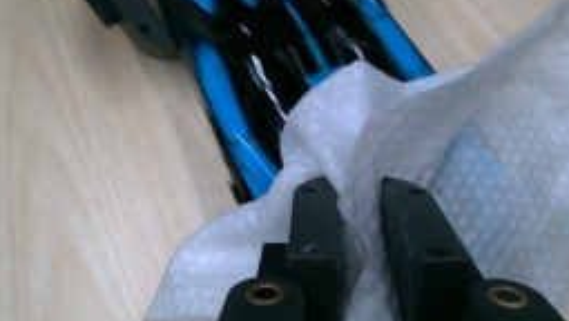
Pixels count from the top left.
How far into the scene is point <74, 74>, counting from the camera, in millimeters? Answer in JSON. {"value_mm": 177}
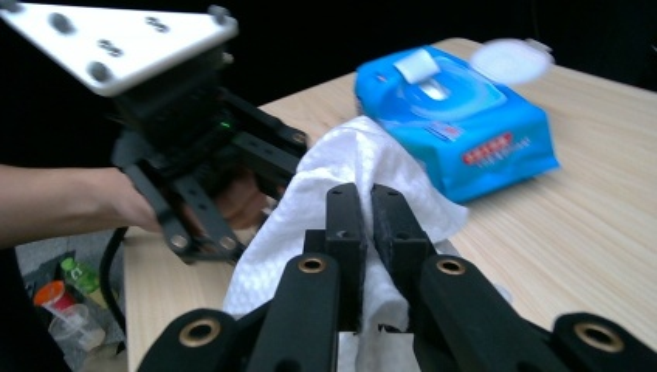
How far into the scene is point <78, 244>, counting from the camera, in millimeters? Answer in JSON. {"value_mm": 1265}
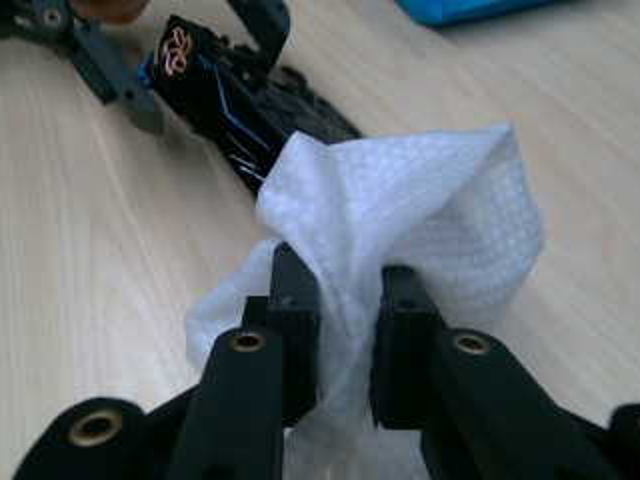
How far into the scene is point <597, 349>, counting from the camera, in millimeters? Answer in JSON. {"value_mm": 150}
